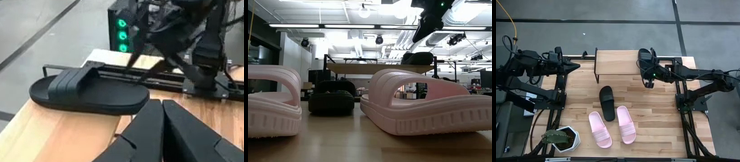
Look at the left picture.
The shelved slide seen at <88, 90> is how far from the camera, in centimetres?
about 58.6 centimetres
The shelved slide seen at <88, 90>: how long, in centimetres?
about 24.2 centimetres
